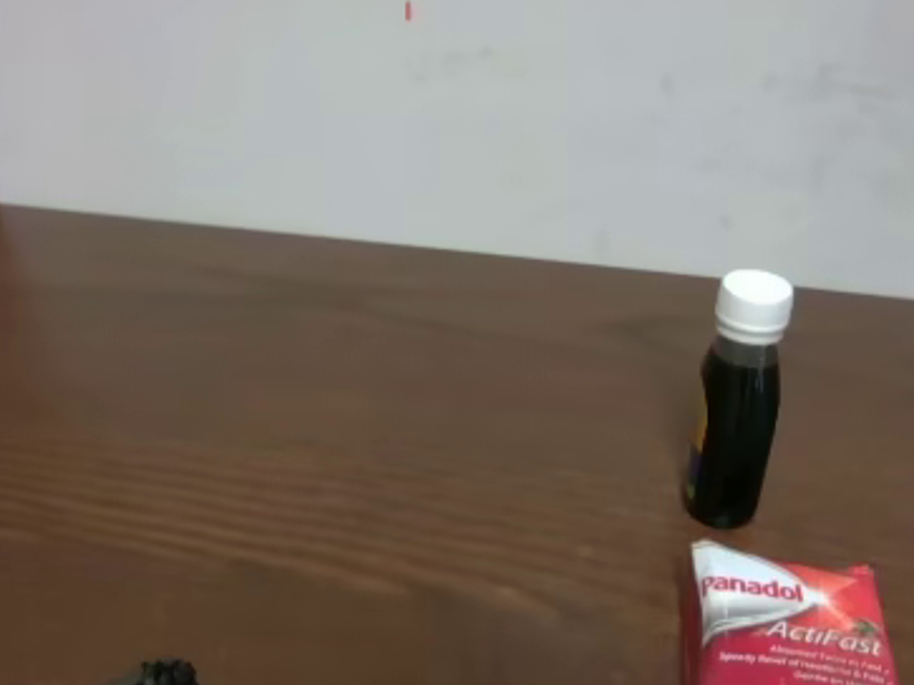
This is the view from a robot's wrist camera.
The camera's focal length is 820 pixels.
| the bottle width, estimated | 3.1 cm |
| the white cap width, estimated | 2.8 cm |
| viewer distance to the bottle | 34.5 cm |
| the white cap depth (from camera) | 31.9 cm |
